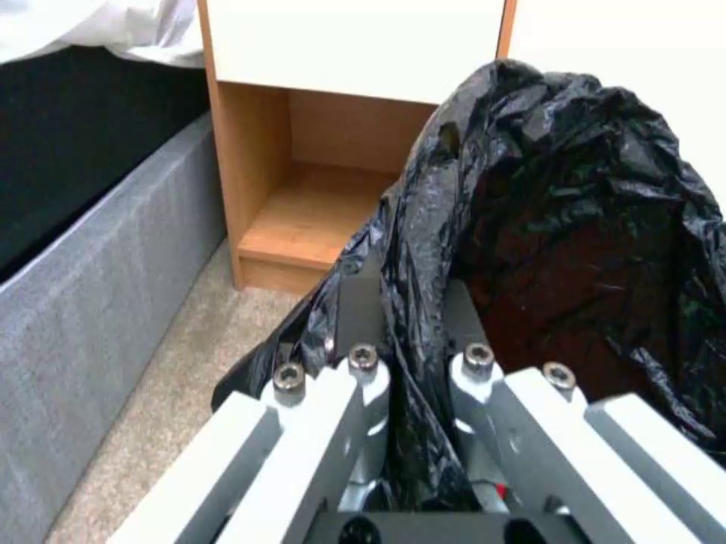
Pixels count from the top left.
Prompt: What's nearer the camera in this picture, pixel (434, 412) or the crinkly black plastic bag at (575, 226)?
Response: That's pixel (434, 412).

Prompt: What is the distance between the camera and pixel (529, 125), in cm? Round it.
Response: About 14 cm from the camera.

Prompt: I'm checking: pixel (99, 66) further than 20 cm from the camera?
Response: yes

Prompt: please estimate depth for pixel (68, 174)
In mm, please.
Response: Pixel (68, 174) sits about 418 mm away.

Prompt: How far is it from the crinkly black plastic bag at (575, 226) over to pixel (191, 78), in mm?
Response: Just about 662 mm.

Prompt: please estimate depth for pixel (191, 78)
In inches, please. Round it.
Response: Estimated at 25 in.

